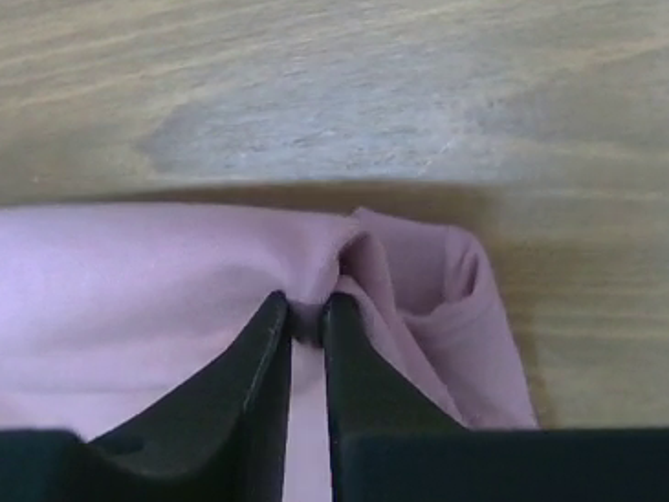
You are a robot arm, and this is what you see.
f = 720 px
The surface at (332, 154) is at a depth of 21.0 cm.
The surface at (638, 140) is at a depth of 17.8 cm.
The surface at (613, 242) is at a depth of 18.5 cm.
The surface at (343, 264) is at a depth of 17.3 cm.
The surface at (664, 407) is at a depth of 18.7 cm.
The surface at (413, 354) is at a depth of 17.8 cm.
